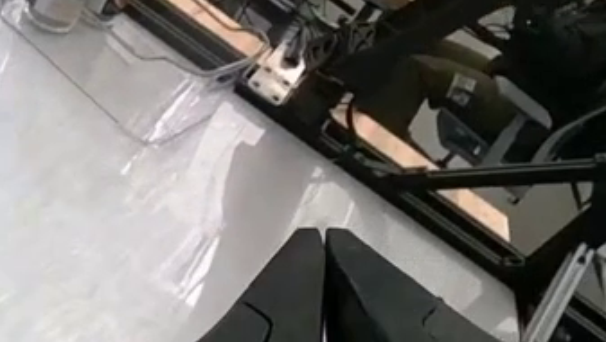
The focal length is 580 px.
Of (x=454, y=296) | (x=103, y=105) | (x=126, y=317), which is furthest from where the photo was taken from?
(x=454, y=296)

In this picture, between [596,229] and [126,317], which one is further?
[596,229]

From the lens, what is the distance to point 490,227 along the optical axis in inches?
32.92

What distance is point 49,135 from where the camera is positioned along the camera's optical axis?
516 millimetres

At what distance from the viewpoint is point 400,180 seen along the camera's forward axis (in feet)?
2.501

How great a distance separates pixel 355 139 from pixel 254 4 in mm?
2048

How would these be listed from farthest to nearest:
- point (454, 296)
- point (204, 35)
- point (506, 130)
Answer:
point (506, 130)
point (204, 35)
point (454, 296)

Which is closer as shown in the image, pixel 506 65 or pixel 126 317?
pixel 126 317

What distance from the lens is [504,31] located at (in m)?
1.907

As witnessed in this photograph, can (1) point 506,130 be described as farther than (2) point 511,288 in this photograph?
Yes

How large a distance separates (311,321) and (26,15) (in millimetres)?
650

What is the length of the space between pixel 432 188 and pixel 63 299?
486 mm

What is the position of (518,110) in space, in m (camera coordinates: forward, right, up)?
(2.177, 0.791, 0.223)

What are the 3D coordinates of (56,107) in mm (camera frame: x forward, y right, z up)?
(548, -238, 62)

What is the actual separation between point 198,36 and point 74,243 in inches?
15.82

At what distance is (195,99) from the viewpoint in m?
0.683

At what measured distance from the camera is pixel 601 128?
206.8 cm

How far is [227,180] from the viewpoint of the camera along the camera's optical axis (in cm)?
61.6

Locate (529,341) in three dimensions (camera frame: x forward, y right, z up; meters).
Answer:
(0.706, 0.267, -0.201)

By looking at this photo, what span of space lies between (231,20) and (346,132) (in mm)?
251

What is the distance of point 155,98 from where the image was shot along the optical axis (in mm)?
643

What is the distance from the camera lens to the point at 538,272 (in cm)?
76.7

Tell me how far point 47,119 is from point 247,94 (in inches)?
11.03
